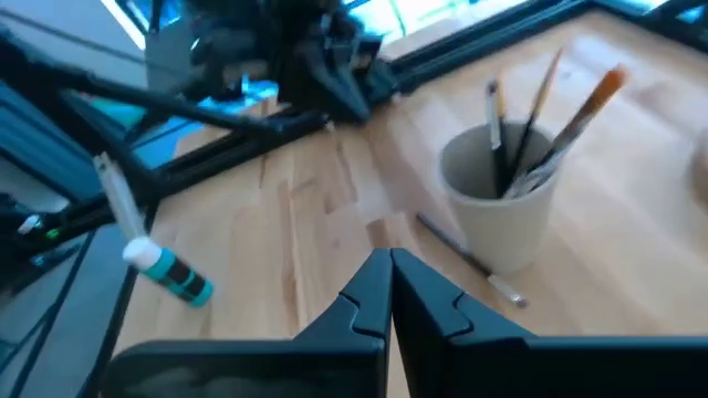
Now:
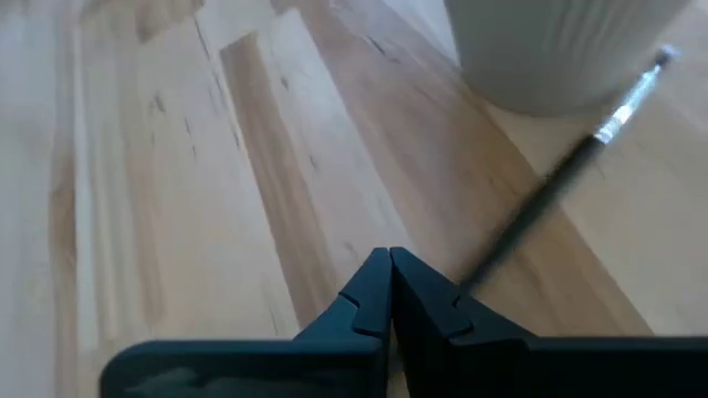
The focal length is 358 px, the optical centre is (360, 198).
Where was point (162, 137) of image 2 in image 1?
[339, 260]
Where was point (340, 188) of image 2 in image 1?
hidden
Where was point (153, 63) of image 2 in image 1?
[333, 225]
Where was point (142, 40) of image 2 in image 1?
[327, 212]
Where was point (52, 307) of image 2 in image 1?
[288, 329]
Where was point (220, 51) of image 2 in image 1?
[366, 224]
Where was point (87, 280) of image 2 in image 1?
[304, 319]
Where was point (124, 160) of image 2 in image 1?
[320, 269]
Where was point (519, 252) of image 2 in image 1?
hidden
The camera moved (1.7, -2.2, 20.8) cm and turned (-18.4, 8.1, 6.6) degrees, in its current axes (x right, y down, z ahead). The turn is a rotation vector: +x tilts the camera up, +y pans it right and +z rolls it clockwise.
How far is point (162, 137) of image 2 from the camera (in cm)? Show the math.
Match in image 1: (339, 260)
Lens distortion: small
Corrected for the turn = (339, 260) rotated by (18.4, -8.1, -6.6) degrees = (288, 149)
Parallax in x = 288 - 162 = 126 px
Pixels from centre = 288 - 360 = -72 px
Depth = (focal length · move right - pixels from centre · move ahead) / parallax = (358 · 1.7 - (-72) · 20.8) / 126 = (608.6 - (-1497.6)) / 126 = 2106.2 / 126 = 16.7 cm
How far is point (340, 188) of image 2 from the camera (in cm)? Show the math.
Match in image 1: hidden, so can't triangulate
Estimated depth ≈ 12.8 cm
